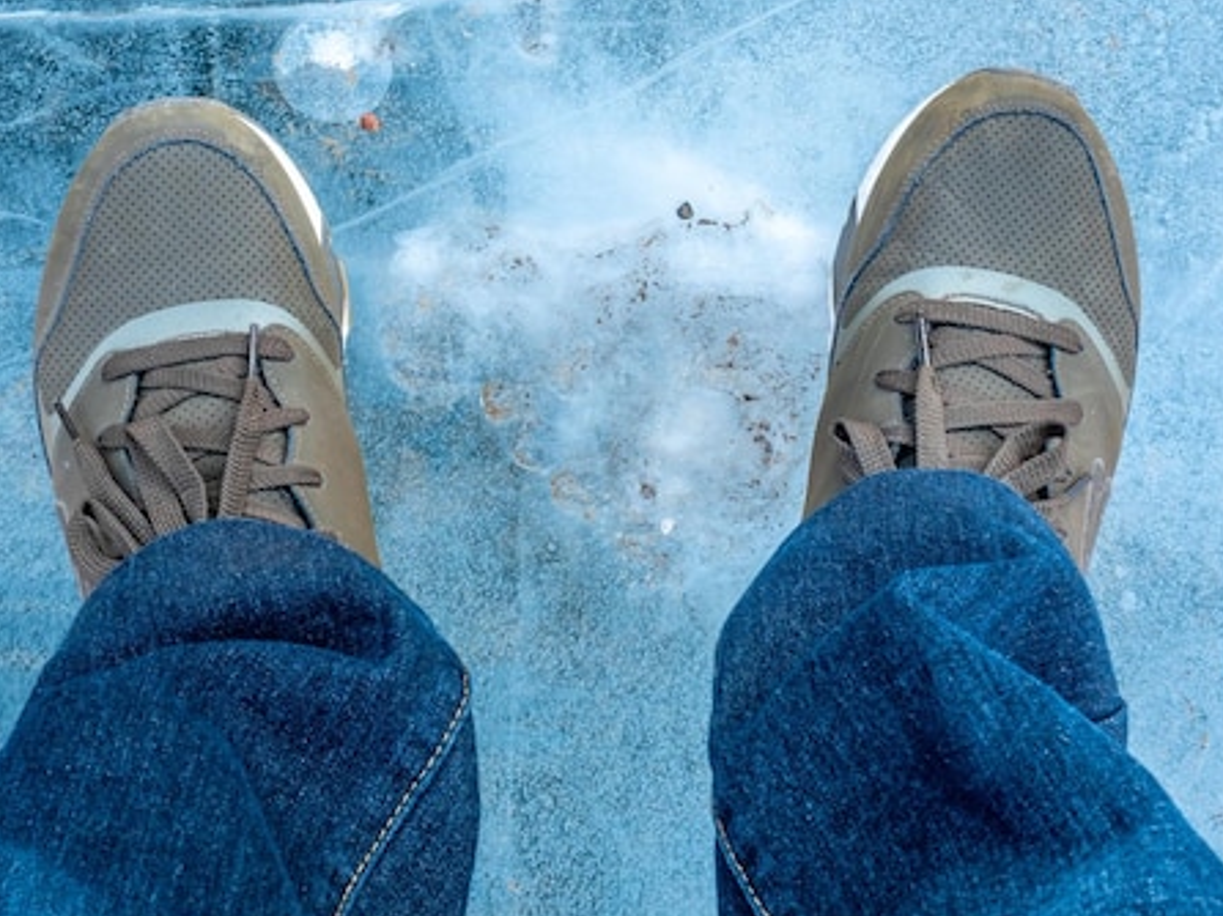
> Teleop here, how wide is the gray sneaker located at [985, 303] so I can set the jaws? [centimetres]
Probably around 11.0 cm.
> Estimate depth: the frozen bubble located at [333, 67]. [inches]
25.5 in or so.
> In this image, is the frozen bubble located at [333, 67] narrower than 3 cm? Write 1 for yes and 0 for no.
0
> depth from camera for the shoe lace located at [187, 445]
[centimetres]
It's 62.1 cm away.
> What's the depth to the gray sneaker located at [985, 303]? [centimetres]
The camera is 63.8 cm from the gray sneaker located at [985, 303].
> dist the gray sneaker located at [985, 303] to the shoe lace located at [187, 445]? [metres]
Around 0.301 m, point to point.
